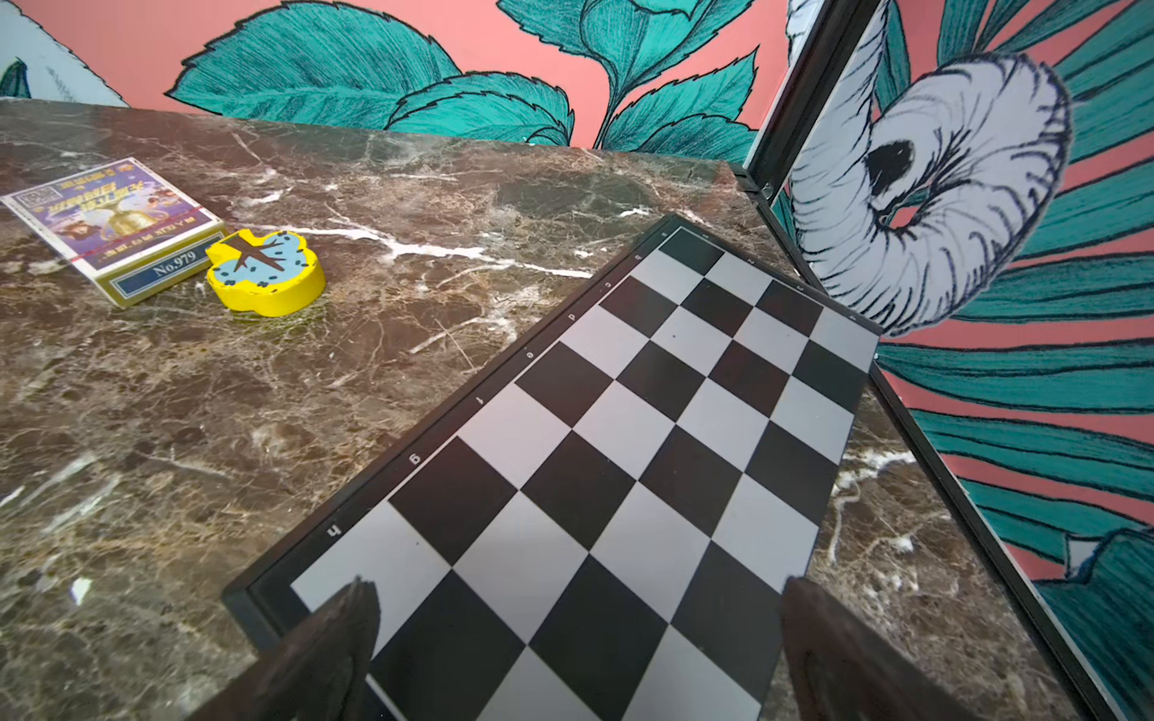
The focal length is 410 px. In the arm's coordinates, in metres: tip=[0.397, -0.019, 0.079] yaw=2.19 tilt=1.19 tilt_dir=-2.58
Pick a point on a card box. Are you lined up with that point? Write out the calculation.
Card box: pixel (112, 231)
Where the gripper would land if lowered vertically: (555, 635)
Offset right in the image ~ -0.230 m
Offset up in the image ~ 0.156 m
Image right, in the arm's axes = (cos(yaw), sin(yaw)) = (cos(2.19), sin(2.19)) = (-0.580, 0.814)
Image up, in the arm's axes = (-sin(yaw), cos(yaw)) = (-0.814, -0.580)
Move = offset right * image right + offset up * image up = -0.230 * (-0.580, 0.814) + 0.156 * (-0.814, -0.580) = (0.006, -0.278) m
Goal = tip + move = (0.397, -0.019) + (0.006, -0.278) = (0.403, -0.297) m
Length of the move = sqrt(0.006**2 + (-0.278)**2) = 0.278 m
Lined up (within 0.02 m)? 0.278 >= 0.02, so no
